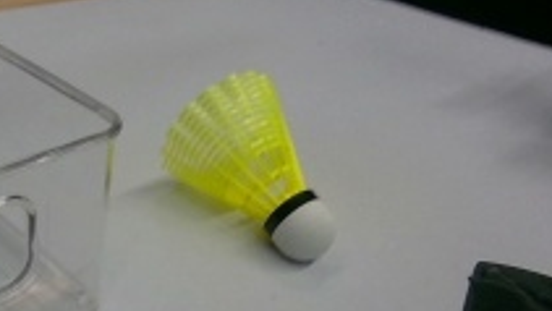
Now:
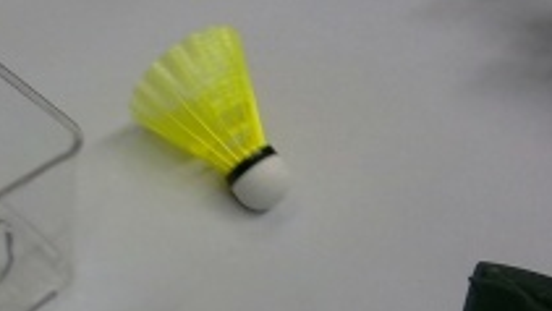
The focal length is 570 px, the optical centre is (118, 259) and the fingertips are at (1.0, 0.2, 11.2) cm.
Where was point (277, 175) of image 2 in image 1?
[320, 220]
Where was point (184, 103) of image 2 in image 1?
[220, 142]
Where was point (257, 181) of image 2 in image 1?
[300, 226]
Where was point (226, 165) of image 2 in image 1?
[265, 211]
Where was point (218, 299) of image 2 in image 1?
out of view
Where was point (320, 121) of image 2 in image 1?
[357, 186]
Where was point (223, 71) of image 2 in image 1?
[261, 113]
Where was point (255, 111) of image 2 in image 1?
[294, 157]
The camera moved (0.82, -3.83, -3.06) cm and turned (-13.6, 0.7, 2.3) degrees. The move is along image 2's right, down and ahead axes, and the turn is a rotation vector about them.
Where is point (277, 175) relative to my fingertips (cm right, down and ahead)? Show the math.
Match in image 1: (320, 220)
Lens distortion: small
Corrected for the turn = (320, 220) rotated by (13.6, -0.7, -2.3) degrees = (317, 71)
Disparity in y = 71 - 175 = -104 px
Pixels from centre = 71 - 259 = -188 px
Depth = (focal length * move down - pixels from centre * move ahead) / disparity = (570 * (-3.83) - (-188) * (-3.06)) / (-104) = (-2183.1 - 575.28) / (-104) = -2758.38 / (-104) = 26.5 cm
Right of the camera = (x - centre x) * depth / focal length = (277 - 118) * 26.5 / 570 = 7.4 cm
Down from the camera = (y - centre y) * depth / focal length = (175 - 259) * 26.5 / 570 = -3.9 cm
From the fingertips = (right, down, depth) - fingertips = (7.4, -3.9, 26.5) - (1.0, 0.2, 11.2) = (6.4, -4.1, 15.3) cm
If I closed now, would that point be between the fingertips? no
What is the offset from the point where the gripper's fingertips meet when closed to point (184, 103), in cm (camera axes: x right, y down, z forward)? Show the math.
Match in image 1: (220, 142)
Lens distortion: small
Corrected for the turn = (220, 142) rotated by (13.6, -0.7, -2.3) degrees = (213, -13)
Disparity in y = -13 - 103 = -116 px
Pixels from centre = -13 - 259 = -272 px
Depth = (focal length * move down - pixels from centre * move ahead) / disparity = (570 * (-3.83) - (-272) * (-3.06)) / (-116) = (-2183.1 - 832.32) / (-116) = -3015.42 / (-116) = 26.0 cm
Right of the camera = (x - centre x) * depth / focal length = (184 - 118) * 26.0 / 570 = 3.0 cm
Down from the camera = (y - centre y) * depth / focal length = (103 - 259) * 26.0 / 570 = -7.1 cm
From the fingertips = (right, down, depth) - fingertips = (3.0, -7.1, 26.0) - (1.0, 0.2, 11.2) = (2.0, -7.3, 14.8) cm
If I closed now, would that point be between the fingertips? no
